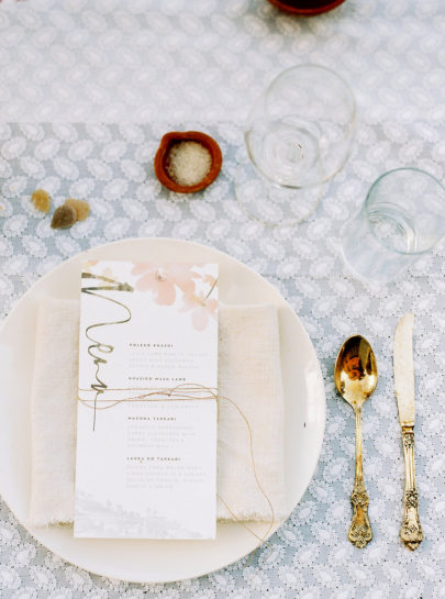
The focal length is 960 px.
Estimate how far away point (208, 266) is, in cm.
79.7
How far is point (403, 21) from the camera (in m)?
0.90
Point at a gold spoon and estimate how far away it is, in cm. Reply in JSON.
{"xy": [356, 395], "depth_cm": 83.0}
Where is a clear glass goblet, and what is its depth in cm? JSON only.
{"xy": [296, 143], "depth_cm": 84.0}
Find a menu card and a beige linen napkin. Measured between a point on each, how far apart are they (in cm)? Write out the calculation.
Menu card: pixel (146, 401), depth ≈ 78.2 cm
Beige linen napkin: pixel (234, 384), depth ≈ 79.0 cm
Difference across the image ≈ 7.3 cm
Depth difference = 79.0 − 78.2 = 0.8 cm
Straight-line distance = √(difference across the image² + depth difference²) = √(7.3² + 0.8²) = 7.3 cm
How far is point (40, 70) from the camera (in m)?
0.88
